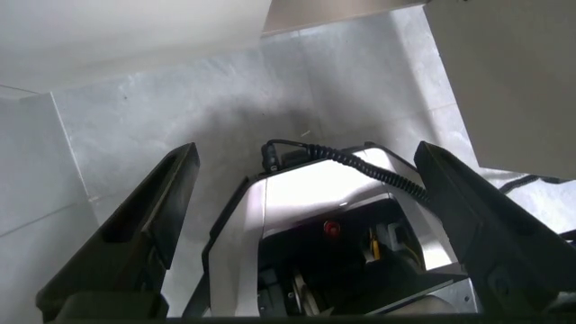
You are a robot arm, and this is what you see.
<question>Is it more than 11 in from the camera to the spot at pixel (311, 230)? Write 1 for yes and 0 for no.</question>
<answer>1</answer>
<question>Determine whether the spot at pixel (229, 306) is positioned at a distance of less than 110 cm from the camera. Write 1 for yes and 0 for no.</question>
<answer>1</answer>
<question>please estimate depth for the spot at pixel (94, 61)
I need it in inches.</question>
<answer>15.0 in</answer>
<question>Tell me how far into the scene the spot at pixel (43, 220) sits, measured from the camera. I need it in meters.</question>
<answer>0.486 m</answer>
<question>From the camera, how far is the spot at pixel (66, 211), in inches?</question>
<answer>21.7 in</answer>
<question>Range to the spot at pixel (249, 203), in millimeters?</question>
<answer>468 mm</answer>
